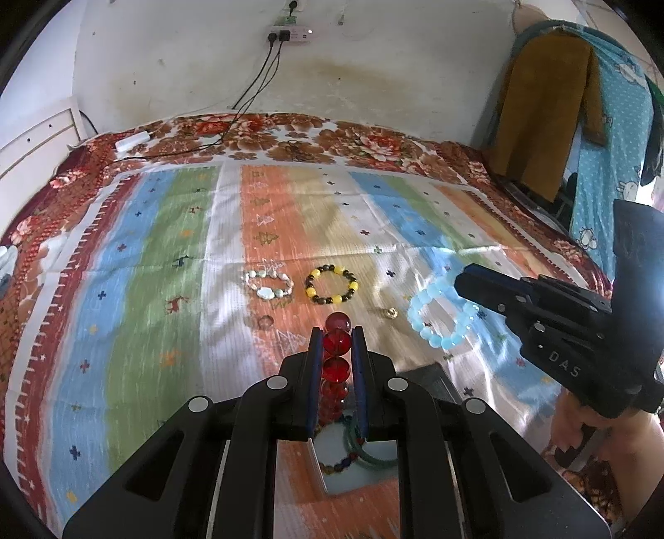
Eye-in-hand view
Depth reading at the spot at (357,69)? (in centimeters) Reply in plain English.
Maybe 82.7 cm.
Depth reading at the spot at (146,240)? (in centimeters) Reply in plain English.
I'd say 35.6 cm.
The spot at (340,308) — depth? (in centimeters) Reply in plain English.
Roughly 35.2 cm from the viewpoint.
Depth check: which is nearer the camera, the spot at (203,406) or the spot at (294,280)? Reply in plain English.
Should be the spot at (203,406).
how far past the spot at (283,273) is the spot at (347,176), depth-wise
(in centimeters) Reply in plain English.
About 34.8 cm.
